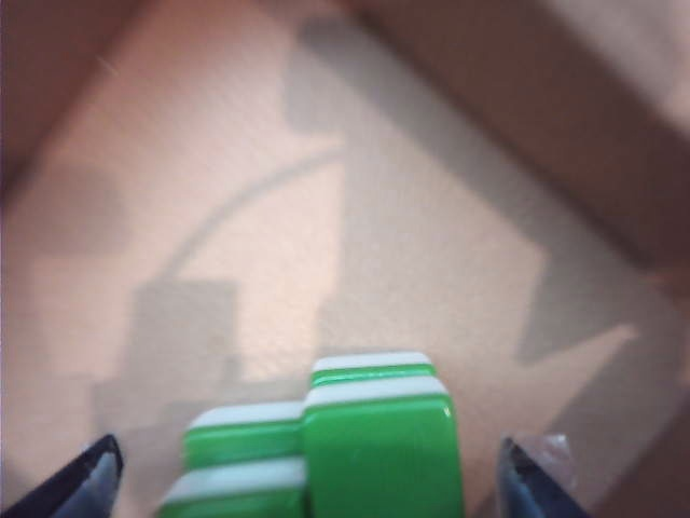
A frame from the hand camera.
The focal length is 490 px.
<question>what sideways move puts the gripper in line with the mahjong tiles at (357, 442), in cm?</question>
<answer>1.0 centimetres right</answer>
